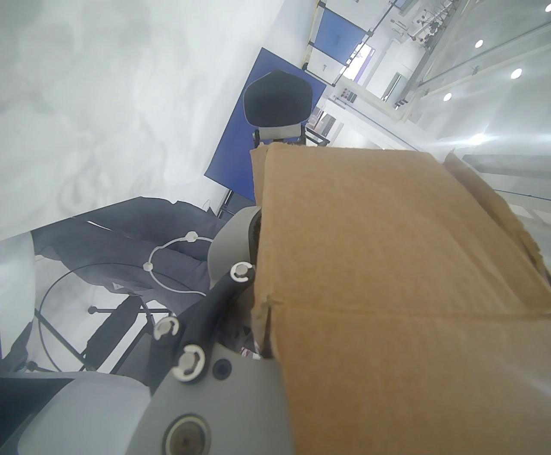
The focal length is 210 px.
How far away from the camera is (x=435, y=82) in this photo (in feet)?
14.678

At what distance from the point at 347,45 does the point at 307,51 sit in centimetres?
88.8

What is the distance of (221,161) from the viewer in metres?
0.600

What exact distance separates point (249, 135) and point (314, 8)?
443.4 cm

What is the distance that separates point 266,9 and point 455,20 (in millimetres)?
6631

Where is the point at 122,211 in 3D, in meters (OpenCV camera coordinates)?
(-0.564, -0.061, 0.786)

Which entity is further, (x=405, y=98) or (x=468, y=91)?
(x=405, y=98)

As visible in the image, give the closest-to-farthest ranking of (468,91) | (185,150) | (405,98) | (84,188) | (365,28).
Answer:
(84,188) → (185,150) → (365,28) → (468,91) → (405,98)

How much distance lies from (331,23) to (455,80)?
3000 mm

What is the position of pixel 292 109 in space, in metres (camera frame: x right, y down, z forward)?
(0.021, -0.102, 0.176)

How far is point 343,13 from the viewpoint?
317.6 cm

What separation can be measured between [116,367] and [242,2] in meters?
1.928

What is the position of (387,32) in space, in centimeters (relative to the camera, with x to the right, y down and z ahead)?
(291.0, -474.3, 461.9)

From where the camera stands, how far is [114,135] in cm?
21.4

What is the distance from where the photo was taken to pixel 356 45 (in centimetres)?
366.1

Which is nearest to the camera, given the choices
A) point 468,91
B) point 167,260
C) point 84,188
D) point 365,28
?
point 84,188

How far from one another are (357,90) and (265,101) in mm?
6129

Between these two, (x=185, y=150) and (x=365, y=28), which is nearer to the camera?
(x=185, y=150)

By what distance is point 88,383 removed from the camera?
0.327m

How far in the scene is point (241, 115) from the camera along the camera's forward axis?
55.2cm

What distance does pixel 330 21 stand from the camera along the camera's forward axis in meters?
3.411

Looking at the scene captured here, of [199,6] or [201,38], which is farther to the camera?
[201,38]

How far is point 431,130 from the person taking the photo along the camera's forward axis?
4.883 meters
